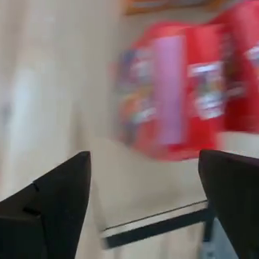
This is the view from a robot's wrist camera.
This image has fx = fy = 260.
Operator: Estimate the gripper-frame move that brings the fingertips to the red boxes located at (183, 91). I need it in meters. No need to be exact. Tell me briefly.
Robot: Move the gripper 0.02 m right, 0.02 m up and 0.04 m forward.
